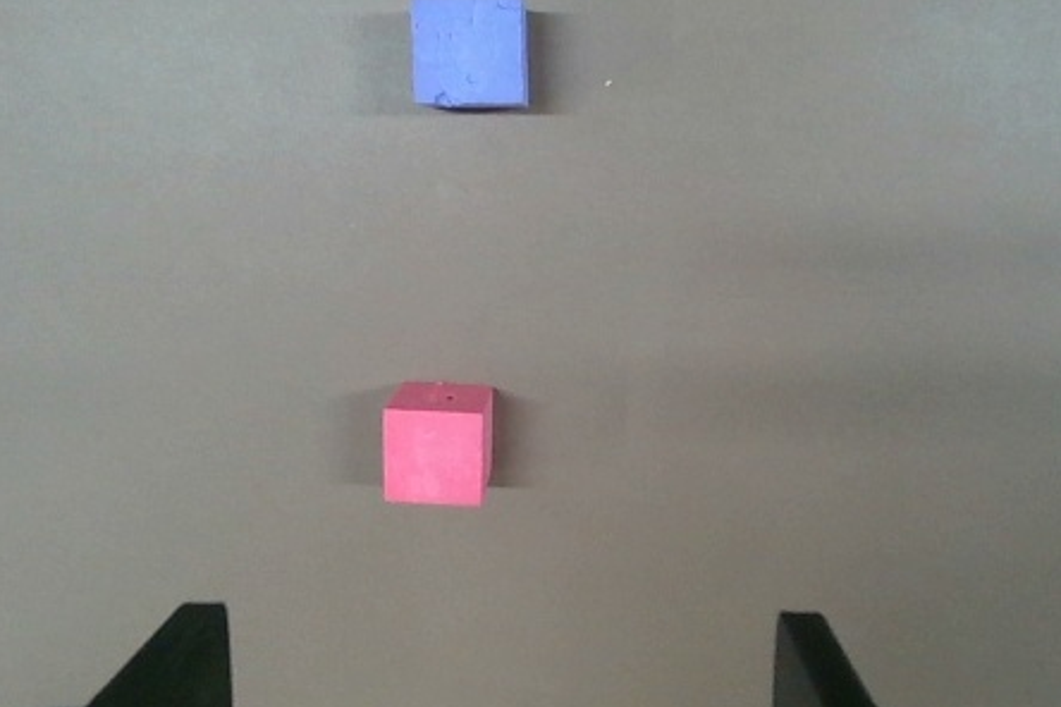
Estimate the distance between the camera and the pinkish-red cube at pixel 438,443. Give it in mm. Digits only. 554
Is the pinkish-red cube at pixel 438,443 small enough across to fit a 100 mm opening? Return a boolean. True
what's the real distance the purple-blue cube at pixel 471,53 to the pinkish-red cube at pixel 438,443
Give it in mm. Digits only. 226
